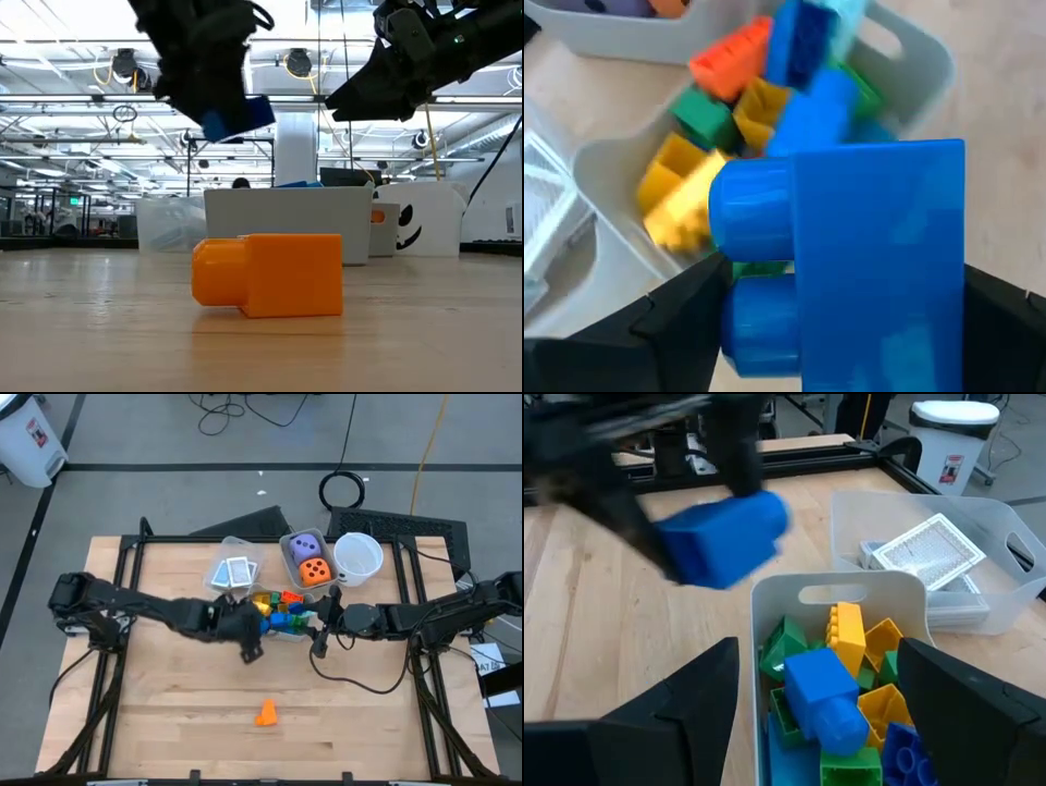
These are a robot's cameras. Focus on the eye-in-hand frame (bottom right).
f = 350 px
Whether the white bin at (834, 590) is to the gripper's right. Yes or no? Yes.
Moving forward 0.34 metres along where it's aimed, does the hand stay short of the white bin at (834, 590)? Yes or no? No.
